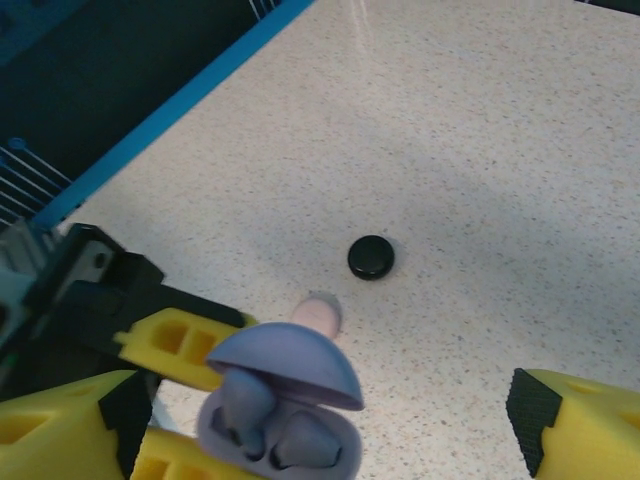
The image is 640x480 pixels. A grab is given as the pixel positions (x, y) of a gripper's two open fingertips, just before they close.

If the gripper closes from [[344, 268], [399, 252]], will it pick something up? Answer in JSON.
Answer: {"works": true}

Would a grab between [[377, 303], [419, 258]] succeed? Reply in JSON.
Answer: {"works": false, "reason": "misses"}

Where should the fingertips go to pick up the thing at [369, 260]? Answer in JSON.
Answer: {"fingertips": [[341, 272], [403, 248]]}

